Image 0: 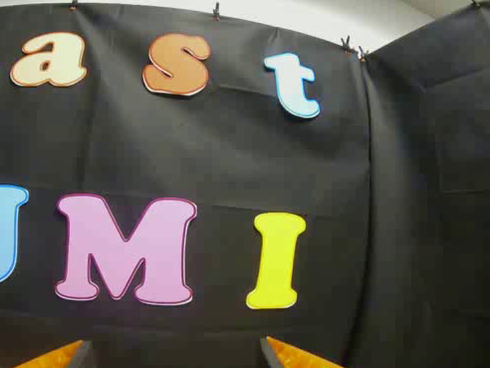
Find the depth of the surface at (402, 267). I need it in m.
0.937 m.
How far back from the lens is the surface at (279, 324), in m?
0.872 m.
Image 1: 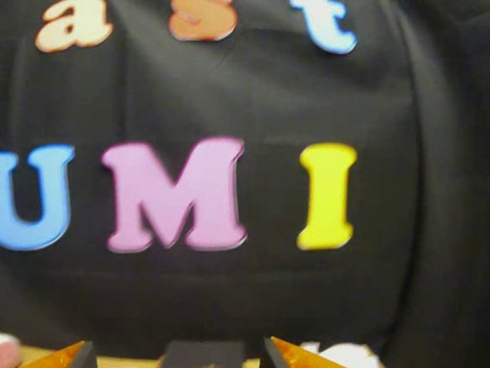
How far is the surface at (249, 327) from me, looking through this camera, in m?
0.848 m.
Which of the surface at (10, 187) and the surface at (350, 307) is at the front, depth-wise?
The surface at (10, 187).
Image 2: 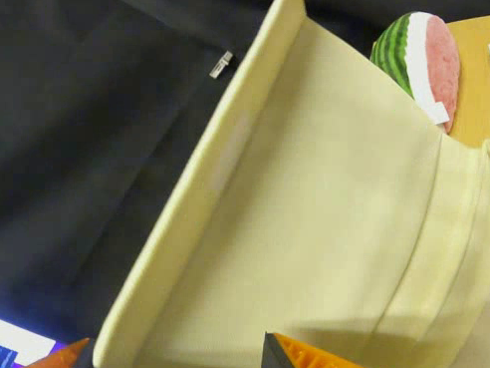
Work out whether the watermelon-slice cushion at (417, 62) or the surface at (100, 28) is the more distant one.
The surface at (100, 28).
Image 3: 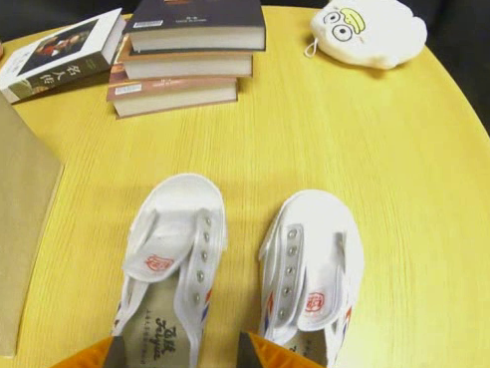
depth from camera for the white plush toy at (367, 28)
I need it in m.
0.404 m.
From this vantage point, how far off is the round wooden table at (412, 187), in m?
0.341 m.
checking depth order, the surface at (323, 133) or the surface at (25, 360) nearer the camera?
The surface at (25, 360).
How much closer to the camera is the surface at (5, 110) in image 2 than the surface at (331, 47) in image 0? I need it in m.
0.542 m.
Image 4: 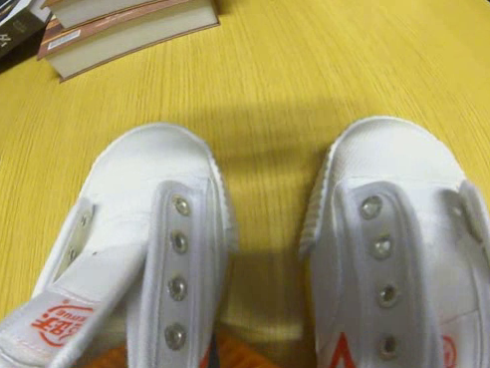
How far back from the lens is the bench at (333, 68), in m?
0.226 m.
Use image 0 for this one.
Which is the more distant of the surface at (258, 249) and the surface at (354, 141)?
The surface at (354, 141).
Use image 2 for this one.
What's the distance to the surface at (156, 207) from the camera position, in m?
0.850 m.
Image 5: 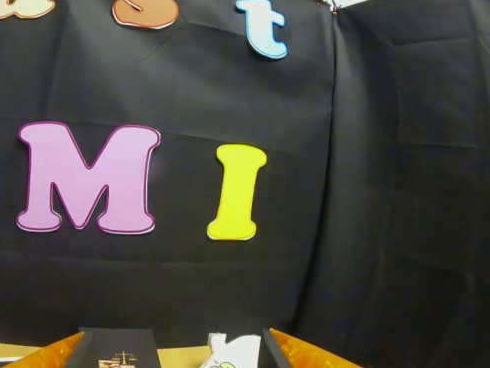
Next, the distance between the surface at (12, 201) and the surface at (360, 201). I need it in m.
1.062 m.
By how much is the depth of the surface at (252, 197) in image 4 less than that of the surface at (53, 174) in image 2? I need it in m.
0.539 m.
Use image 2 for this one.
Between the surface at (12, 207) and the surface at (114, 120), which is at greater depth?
The surface at (114, 120).
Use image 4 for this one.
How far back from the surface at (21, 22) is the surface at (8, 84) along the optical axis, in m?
0.043 m.
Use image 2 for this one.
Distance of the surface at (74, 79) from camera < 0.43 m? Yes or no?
No.
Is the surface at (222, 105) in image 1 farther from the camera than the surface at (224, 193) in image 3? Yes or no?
Yes.
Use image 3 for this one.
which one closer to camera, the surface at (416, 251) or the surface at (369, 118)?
The surface at (416, 251).
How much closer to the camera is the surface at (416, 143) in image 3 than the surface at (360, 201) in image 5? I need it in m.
0.714 m.
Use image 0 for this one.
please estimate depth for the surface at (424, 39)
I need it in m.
1.018 m.
